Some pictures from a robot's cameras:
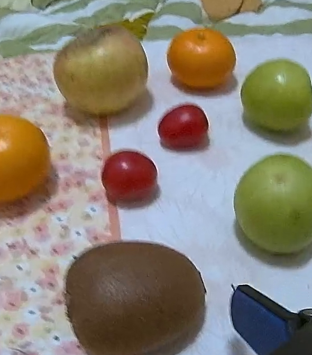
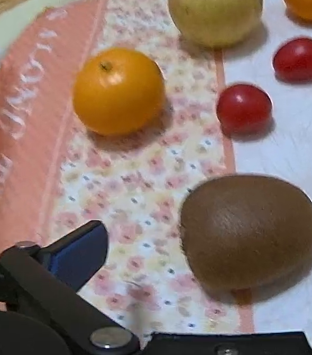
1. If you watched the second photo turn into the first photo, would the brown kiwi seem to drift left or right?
Left.
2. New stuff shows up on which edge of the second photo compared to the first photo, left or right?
Left.
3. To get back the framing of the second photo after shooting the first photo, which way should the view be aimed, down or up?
Down.
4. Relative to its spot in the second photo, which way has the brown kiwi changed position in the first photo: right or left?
Left.
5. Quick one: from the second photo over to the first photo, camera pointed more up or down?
Up.
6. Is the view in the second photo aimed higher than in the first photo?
No.
